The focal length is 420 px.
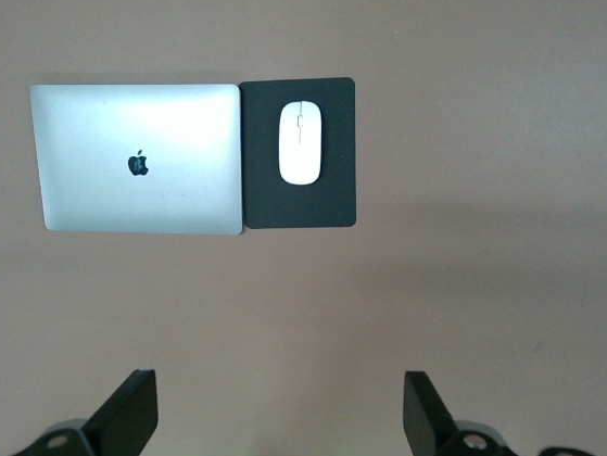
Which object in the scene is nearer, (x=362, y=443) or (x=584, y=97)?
(x=584, y=97)

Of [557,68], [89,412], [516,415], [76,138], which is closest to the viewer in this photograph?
[557,68]

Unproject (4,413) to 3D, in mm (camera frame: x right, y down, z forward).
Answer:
(-510, 316, 712)

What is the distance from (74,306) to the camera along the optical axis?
26.26 inches

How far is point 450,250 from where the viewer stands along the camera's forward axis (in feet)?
2.02

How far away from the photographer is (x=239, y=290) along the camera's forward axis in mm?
645

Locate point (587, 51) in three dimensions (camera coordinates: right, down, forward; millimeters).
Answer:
(377, -234, 554)

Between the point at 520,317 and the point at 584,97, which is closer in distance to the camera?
the point at 584,97

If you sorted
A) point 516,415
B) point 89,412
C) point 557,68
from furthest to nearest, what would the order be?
point 89,412 → point 516,415 → point 557,68

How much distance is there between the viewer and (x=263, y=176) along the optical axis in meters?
0.61

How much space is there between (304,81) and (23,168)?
43.9 cm

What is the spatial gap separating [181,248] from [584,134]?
597mm

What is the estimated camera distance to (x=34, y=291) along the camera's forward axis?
0.67 m

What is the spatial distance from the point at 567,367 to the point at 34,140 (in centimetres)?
87.5

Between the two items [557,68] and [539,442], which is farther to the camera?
[539,442]

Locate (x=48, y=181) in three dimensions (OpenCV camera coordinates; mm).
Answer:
(-380, -69, 626)

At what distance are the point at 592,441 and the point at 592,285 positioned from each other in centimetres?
26.2

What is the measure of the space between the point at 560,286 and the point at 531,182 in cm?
16.3

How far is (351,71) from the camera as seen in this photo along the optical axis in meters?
0.58

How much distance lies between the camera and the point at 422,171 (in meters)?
0.60

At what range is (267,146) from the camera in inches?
23.67

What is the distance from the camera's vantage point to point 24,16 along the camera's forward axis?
0.59m

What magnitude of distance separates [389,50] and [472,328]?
0.42m
